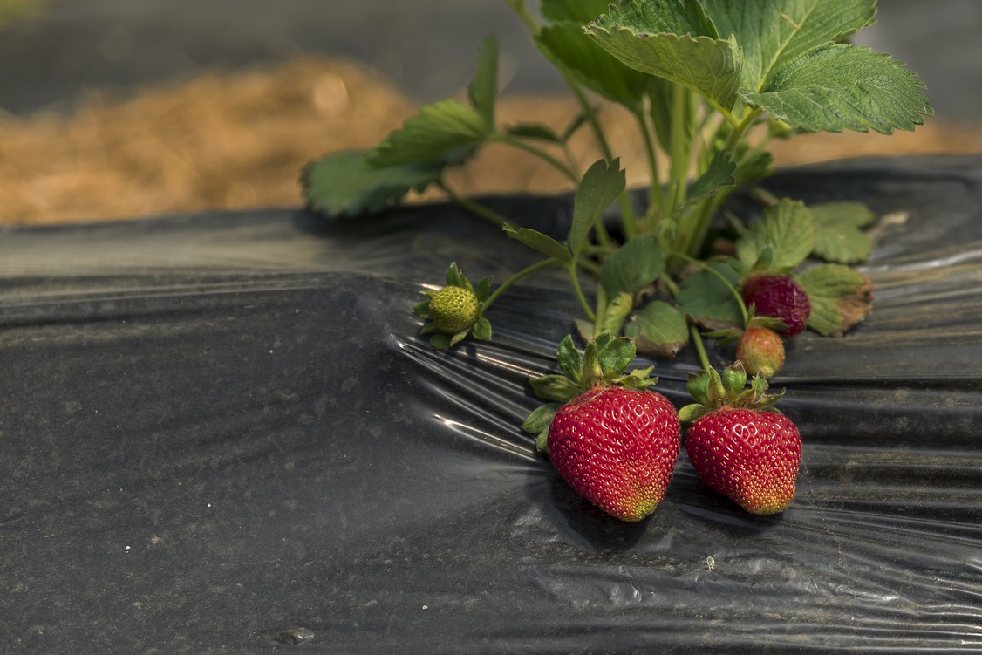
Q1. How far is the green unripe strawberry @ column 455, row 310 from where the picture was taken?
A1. Around 33.7 cm

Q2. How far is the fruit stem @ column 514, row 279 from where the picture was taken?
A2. Around 35.0 cm

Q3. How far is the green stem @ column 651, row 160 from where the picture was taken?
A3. Around 39.5 cm

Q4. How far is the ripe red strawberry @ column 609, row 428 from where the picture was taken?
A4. Around 30.5 cm

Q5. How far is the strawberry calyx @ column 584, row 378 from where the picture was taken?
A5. Around 32.3 cm

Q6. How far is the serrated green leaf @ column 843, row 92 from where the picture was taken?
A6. Around 31.3 cm

